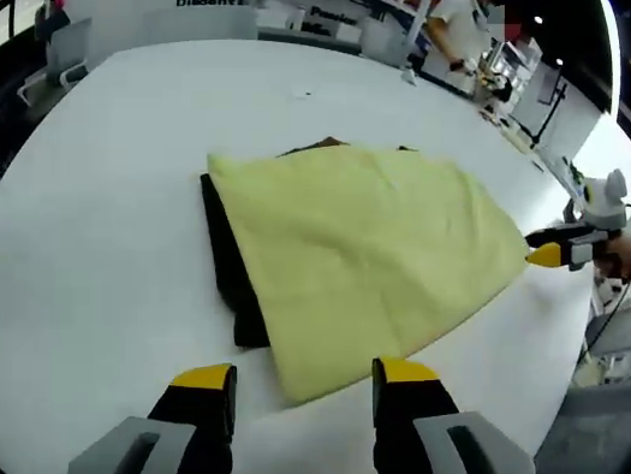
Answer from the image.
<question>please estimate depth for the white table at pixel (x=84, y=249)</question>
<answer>About 12.9 cm.</answer>
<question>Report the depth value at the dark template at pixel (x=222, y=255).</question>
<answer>Close to 15.7 cm.</answer>
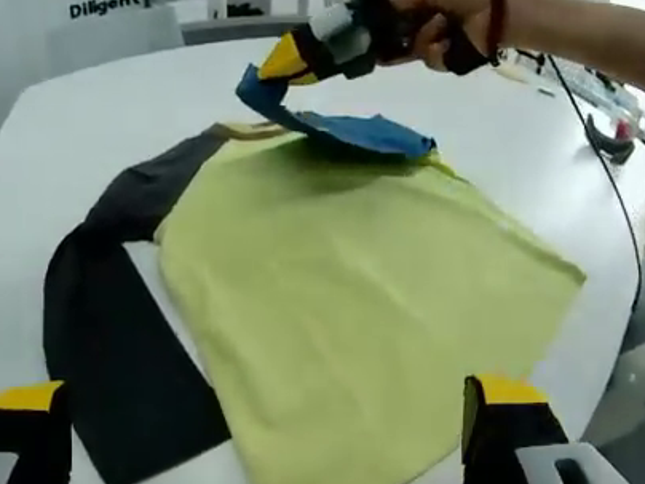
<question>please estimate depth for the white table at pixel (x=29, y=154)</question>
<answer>About 35.1 cm.</answer>
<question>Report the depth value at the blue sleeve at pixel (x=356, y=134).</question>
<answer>Close to 44.1 cm.</answer>
